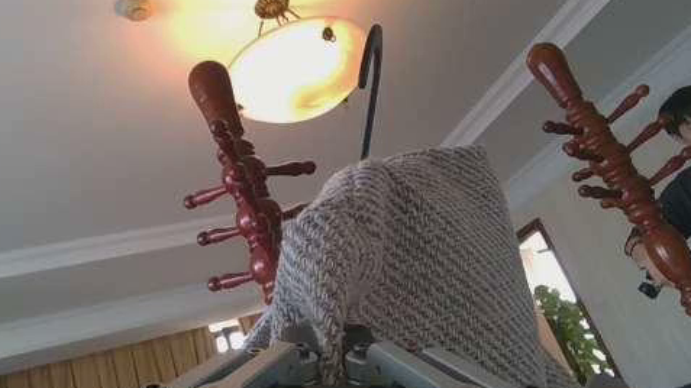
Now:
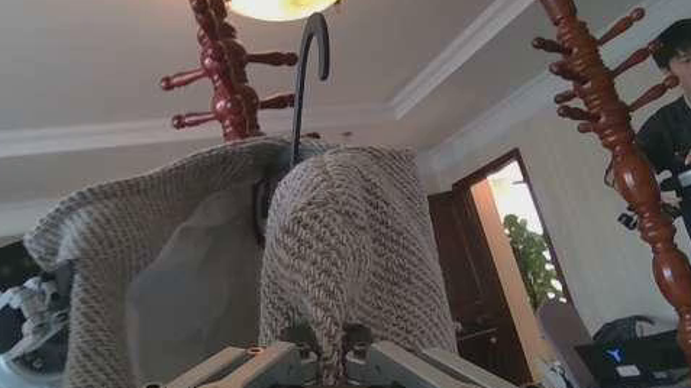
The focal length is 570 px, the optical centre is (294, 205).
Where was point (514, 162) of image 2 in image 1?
[537, 233]
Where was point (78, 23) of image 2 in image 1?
[99, 141]
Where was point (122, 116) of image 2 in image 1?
[143, 223]
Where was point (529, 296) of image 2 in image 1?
[572, 369]
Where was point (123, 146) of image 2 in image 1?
[146, 252]
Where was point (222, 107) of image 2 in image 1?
[246, 223]
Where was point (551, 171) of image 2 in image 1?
[576, 239]
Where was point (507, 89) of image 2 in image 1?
[520, 161]
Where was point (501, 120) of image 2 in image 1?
[518, 192]
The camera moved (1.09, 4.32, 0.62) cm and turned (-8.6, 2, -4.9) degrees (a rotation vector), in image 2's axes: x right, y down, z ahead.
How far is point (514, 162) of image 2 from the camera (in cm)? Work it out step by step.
Match in image 1: (537, 233)
Lens distortion: small
Corrected for the turn = (537, 233) rotated by (8.6, -2, 4.9) degrees = (515, 167)
Parallax in y = 167 − 162 = 5 px, too small to triangulate
Depth ≈ 485.2 cm
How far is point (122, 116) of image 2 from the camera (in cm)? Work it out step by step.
Match in image 1: (143, 223)
Lens distortion: small
Corrected for the turn = (143, 223) rotated by (8.6, -2, 4.9) degrees = (123, 123)
Parallax in y = 123 − 116 = 7 px, too small to triangulate
Depth ≈ 362.1 cm
